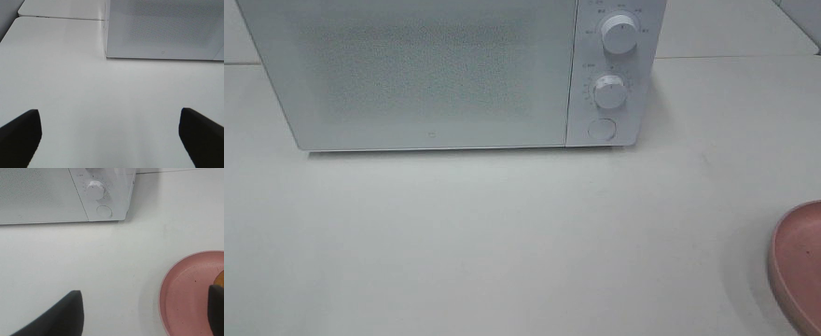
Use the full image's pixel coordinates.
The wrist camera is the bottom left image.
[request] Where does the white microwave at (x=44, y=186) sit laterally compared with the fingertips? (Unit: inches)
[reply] The off-center distance of the white microwave at (x=44, y=186) from the gripper centerline is 7.9 inches to the left.
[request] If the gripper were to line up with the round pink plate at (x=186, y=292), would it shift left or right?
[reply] Measured against the claw, the round pink plate at (x=186, y=292) lies right.
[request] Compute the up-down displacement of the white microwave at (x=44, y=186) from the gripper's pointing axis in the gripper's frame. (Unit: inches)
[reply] Viewed through the wrist-mounted camera, the white microwave at (x=44, y=186) is displaced vertically from the gripper's boresight by 0.7 inches up.
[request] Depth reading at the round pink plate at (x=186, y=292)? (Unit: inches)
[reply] The range from the camera to the round pink plate at (x=186, y=292) is 15.7 inches.
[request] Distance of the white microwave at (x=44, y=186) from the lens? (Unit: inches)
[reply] The white microwave at (x=44, y=186) has a depth from the camera of 18.9 inches.
